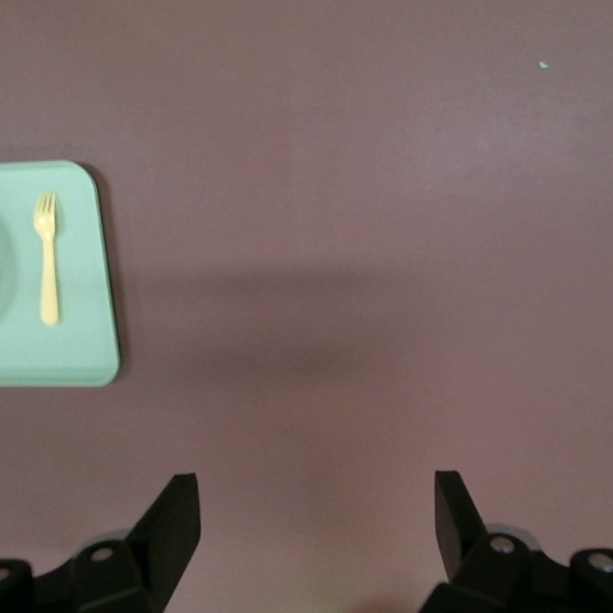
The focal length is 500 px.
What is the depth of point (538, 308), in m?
0.533
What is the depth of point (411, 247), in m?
0.533
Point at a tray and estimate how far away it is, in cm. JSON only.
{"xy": [7, 348], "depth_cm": 61.2}
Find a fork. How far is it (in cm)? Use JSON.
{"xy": [46, 203], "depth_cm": 56.1}
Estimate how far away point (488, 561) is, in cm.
10.4
